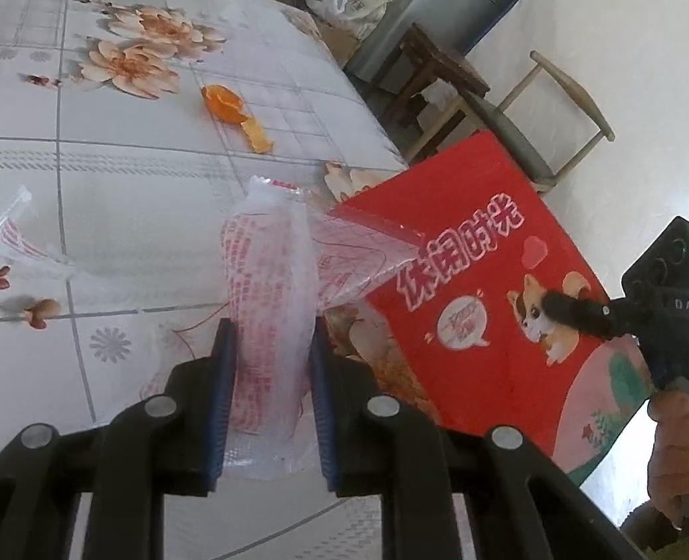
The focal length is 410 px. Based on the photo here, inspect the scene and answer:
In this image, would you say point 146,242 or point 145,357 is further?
point 146,242

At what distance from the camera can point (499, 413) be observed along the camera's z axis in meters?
0.206

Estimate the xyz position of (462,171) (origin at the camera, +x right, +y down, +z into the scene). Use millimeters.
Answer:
(73, -64, 235)

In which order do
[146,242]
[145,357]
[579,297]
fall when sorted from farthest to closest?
[579,297], [146,242], [145,357]

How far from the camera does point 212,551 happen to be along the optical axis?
0.365 feet

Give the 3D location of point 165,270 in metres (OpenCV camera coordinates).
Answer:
(-0.075, -0.003, 0.161)

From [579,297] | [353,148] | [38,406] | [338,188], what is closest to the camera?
[38,406]

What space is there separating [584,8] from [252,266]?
1.960m

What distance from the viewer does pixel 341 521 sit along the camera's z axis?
147mm

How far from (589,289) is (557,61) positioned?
1.681 m

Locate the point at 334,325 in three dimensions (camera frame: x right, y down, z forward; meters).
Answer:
(-0.005, 0.023, 0.205)

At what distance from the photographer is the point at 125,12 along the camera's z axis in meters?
0.253

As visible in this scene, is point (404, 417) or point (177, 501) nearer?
point (404, 417)

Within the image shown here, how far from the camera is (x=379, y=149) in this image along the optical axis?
0.348m

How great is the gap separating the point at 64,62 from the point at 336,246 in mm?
208

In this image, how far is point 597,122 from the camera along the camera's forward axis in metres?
1.178

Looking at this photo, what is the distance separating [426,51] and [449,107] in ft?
0.893

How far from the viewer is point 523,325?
0.712 feet

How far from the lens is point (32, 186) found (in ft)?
0.447

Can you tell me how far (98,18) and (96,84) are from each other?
0.101 m

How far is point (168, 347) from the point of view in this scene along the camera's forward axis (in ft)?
0.471

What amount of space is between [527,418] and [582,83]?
65.54 inches

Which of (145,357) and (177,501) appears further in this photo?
(145,357)
